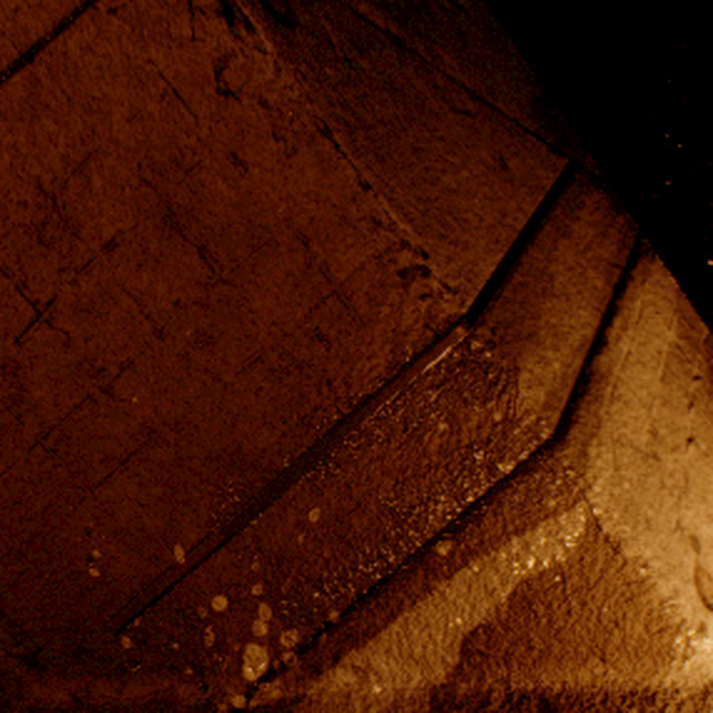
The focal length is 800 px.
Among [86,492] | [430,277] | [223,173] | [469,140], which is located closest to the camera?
[86,492]

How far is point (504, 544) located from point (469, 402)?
217 millimetres

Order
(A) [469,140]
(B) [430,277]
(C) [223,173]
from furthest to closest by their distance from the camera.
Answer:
(A) [469,140] > (B) [430,277] > (C) [223,173]

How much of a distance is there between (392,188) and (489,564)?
0.56 meters

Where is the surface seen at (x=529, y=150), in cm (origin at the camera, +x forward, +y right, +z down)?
(167, 30, -36)

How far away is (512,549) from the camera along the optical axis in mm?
1217

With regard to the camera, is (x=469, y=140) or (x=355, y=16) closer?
(x=355, y=16)

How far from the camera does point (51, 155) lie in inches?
41.3

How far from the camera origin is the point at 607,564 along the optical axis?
4.13ft

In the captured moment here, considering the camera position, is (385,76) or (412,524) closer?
(412,524)

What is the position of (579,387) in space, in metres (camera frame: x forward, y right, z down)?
(1.38, 0.34, 0.06)

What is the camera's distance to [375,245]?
3.85 ft

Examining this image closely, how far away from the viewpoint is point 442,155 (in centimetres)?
139

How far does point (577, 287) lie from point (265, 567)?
773 millimetres

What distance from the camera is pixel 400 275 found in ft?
3.88

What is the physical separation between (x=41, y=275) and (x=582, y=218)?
1.07 m

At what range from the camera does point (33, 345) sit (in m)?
1.03

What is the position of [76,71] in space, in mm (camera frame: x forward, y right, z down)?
(1065, -367, -364)

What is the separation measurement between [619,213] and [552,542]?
34.8 inches

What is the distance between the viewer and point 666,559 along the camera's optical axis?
133 cm

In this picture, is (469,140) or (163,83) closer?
(163,83)

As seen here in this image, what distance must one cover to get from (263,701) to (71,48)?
0.92 metres

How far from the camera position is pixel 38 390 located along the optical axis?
1.03m
